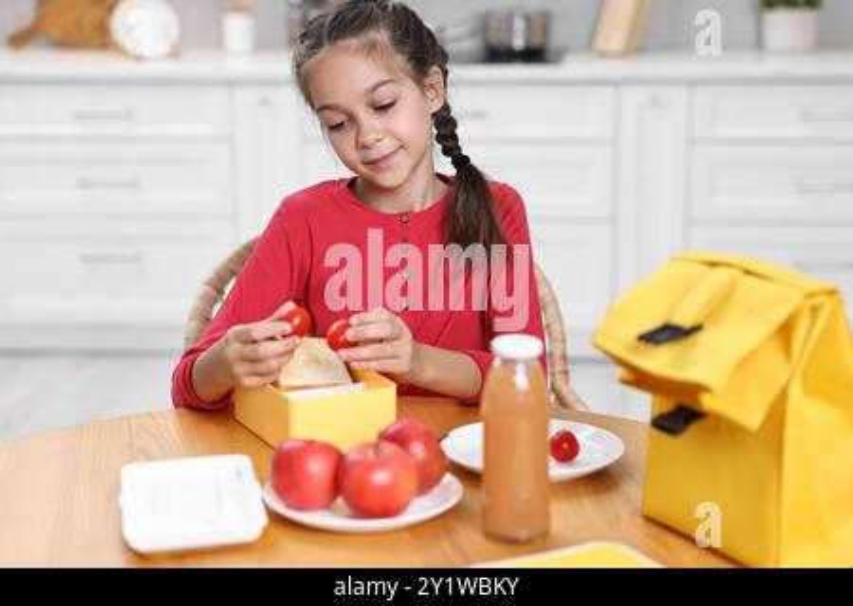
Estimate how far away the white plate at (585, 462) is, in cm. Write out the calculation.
Opposite edges: (442, 449), (625, 449)
True size ≈ 19.9 cm
Size in the image = 625 - 442 = 183 px
Focal length ≈ 1400 px
Distance = focal length · true size / size in the image = 1400 · 19.9 / 183 = 152.2 cm
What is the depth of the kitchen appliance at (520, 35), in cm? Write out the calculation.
Opposite edges: (482, 35), (550, 35)
True size ≈ 20.2 cm
Size in the image = 550 - 482 = 68 px
Distance = focal length · true size / size in the image = 1400 · 20.2 / 68 = 415.9 cm
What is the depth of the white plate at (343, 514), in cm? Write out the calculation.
Opposite edges: (264, 504), (463, 493)
True size ≈ 19.0 cm
Size in the image = √((463 - 264)² + (504 - 493)²) = 199 px
Distance = focal length · true size / size in the image = 1400 · 19.0 / 199 = 133.7 cm
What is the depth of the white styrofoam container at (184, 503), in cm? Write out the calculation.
Opposite edges: (119, 510), (262, 495)
True size ≈ 14.1 cm
Size in the image = √((262 - 119)² + (510 - 495)²) = 144 px
Distance = focal length · true size / size in the image = 1400 · 14.1 / 144 = 137.1 cm
